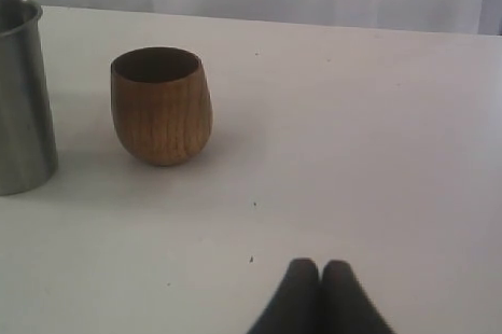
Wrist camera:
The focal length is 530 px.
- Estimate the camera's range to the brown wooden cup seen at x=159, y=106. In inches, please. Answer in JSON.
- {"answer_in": 16.4}
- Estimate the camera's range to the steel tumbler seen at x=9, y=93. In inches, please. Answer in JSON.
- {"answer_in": 14.2}
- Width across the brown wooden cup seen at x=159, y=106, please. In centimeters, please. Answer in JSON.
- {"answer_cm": 8.1}
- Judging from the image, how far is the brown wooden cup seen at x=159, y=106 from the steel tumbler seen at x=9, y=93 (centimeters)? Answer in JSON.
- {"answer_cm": 10.1}
